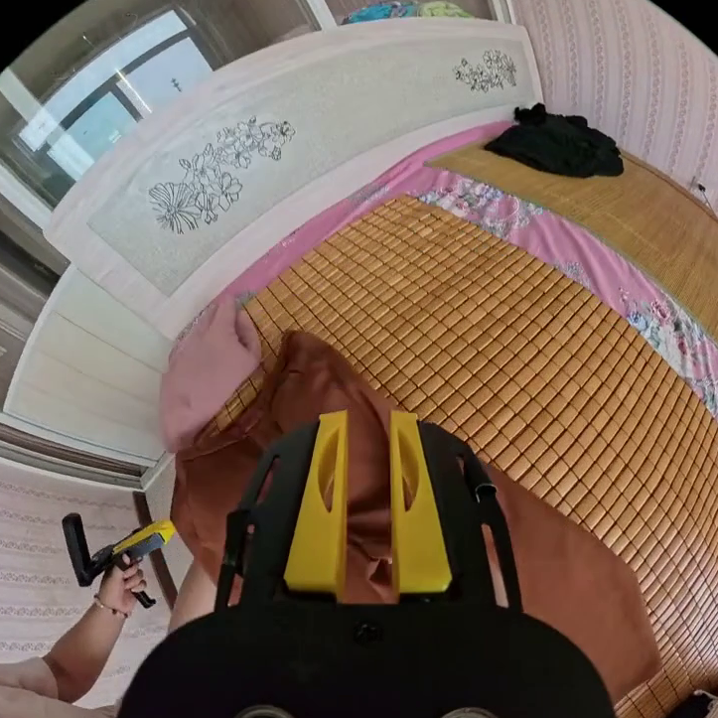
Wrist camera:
Query: Does the camera see point (614,362) at a greater distance than point (204,352)? Answer yes or no.
Result: No
Query: Would you say point (192,390) is behind point (598,361), depth-wise, from the camera's view? Answer yes or no.
Result: Yes
Query: Point (607,331) and point (573,610): which is further from the camera?
Result: point (607,331)
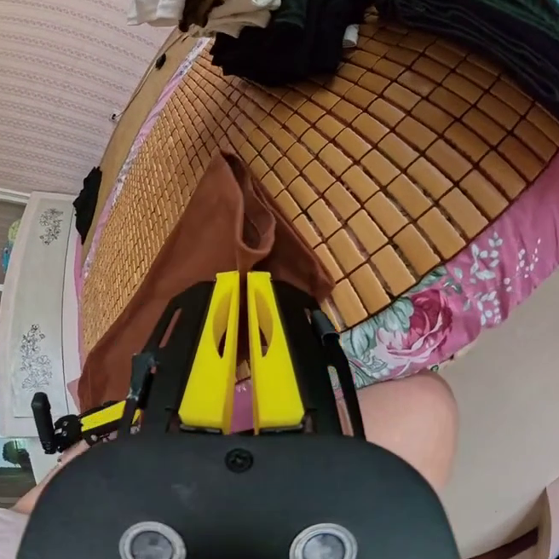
Query: Does the camera see point (274,383) at a greater distance than point (376,348)? Answer yes or no.
Result: No
Query: Would you say point (72,206) is behind point (320,124), depth-wise, from the camera's view? Answer yes or no.
Result: Yes
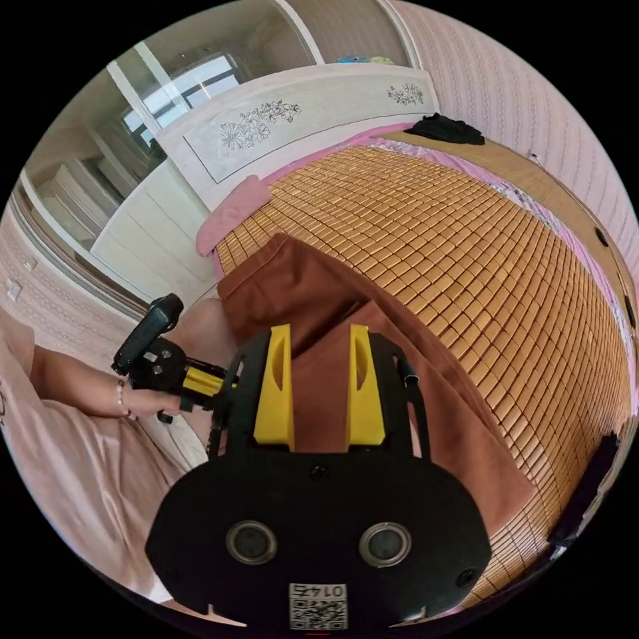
Query: Does the camera see point (395,426) at a greater distance than point (468,351)? Answer yes or no.
Result: No
Query: Would you say point (276,221) is behind point (442,355), depth-wise, from the camera's view? Answer yes or no.
Result: Yes
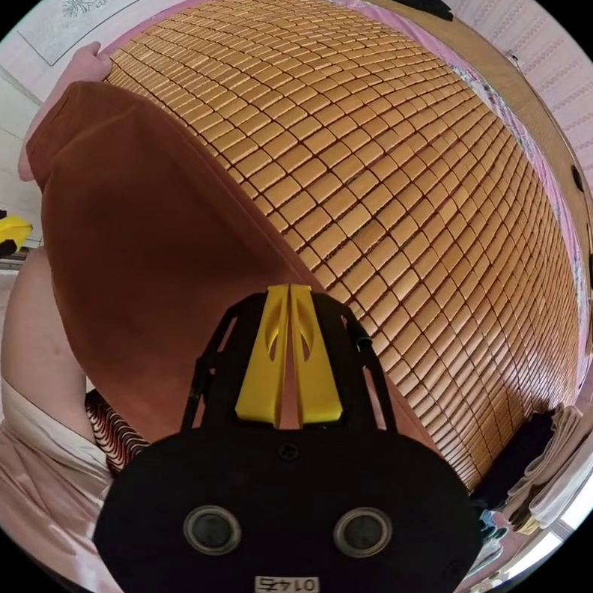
Query: Does the camera see point (242,203) at a greater distance than point (449,324)? Answer yes or no.
Result: No
